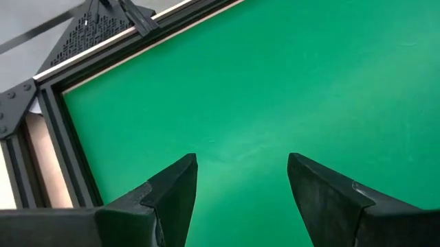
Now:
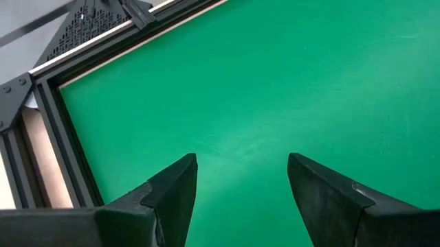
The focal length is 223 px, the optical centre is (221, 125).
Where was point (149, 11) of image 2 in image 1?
[152, 18]
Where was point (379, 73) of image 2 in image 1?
[378, 79]
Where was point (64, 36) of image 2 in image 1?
[68, 42]
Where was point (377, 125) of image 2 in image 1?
[376, 131]
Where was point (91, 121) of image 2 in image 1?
[93, 126]
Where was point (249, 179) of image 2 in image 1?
[249, 184]
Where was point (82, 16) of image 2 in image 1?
[86, 22]
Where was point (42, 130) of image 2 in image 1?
[45, 135]
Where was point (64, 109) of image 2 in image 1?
[67, 113]
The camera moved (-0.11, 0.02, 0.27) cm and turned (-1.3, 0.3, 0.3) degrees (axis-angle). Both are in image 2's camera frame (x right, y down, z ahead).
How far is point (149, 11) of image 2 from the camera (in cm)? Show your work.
Match in image 1: (152, 18)
Lens distortion: small
Corrected for the turn = (152, 18) rotated by (1.3, -0.3, -0.3) degrees = (149, 12)
Parallax in y = 12 - 11 = 1 px, too small to triangulate
Depth by eye ≈ 29.7 cm
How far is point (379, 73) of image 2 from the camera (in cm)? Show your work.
Match in image 1: (378, 79)
Lens distortion: small
Corrected for the turn = (378, 79) rotated by (1.3, -0.3, -0.3) degrees = (377, 73)
Parallax in x = 377 - 379 = -2 px, too small to triangulate
Depth by eye ≈ 26.1 cm
